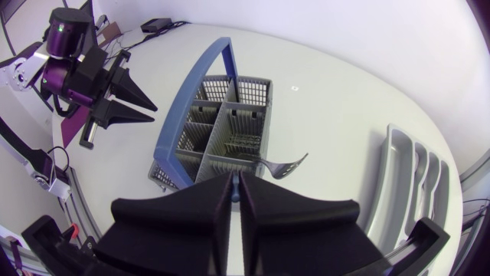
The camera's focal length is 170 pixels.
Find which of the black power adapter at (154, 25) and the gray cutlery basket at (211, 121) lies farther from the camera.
the black power adapter
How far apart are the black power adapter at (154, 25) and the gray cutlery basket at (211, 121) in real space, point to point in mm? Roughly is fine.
917 mm
